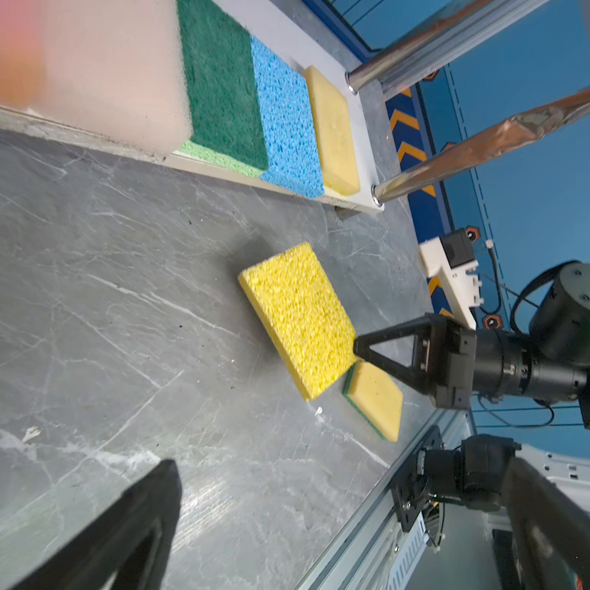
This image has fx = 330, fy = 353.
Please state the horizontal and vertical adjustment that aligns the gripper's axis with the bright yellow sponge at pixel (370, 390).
The in-plane displacement from the gripper axis to the bright yellow sponge at pixel (370, 390) amounts to 1.6 inches right and 8.6 inches down.
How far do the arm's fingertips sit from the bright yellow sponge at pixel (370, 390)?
From the fingertips, the distance to the bright yellow sponge at pixel (370, 390) comes to 13.9 inches.
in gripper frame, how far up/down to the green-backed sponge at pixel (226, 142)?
In the gripper frame, the vertical correction needed to align with the green-backed sponge at pixel (226, 142) is 2.8 inches up.
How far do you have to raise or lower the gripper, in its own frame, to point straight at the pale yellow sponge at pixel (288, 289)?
For the arm to point straight at the pale yellow sponge at pixel (288, 289), its up/down shift in the end effector's frame is 1.9 inches down.
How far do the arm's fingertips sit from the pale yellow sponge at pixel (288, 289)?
From the fingertips, the distance to the pale yellow sponge at pixel (288, 289) comes to 8.7 inches.
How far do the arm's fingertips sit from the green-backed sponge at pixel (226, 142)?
From the fingertips, the distance to the green-backed sponge at pixel (226, 142) comes to 8.5 inches.
